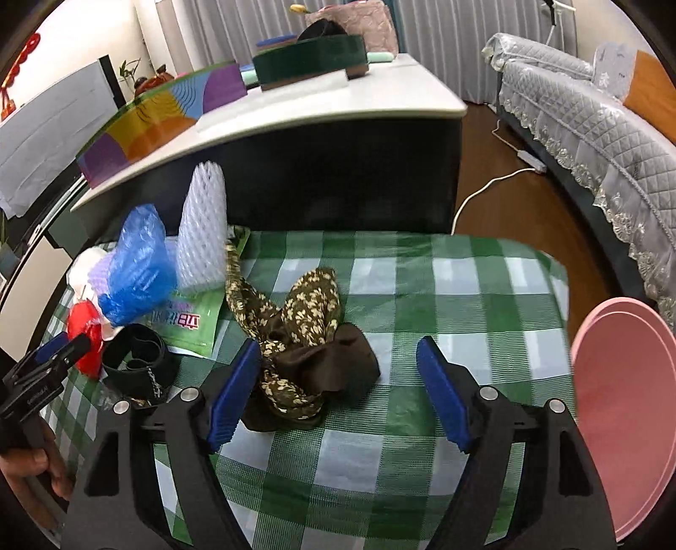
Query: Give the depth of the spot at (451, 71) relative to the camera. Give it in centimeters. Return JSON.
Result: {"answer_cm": 127.4}
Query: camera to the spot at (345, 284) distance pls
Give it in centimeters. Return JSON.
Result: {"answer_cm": 17.9}
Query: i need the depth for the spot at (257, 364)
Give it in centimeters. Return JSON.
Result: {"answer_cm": 10.5}
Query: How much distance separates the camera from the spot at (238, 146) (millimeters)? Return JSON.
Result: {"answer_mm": 158}
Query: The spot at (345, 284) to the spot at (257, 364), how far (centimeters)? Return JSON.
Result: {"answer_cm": 9.0}
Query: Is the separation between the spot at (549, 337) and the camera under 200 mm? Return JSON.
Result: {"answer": true}
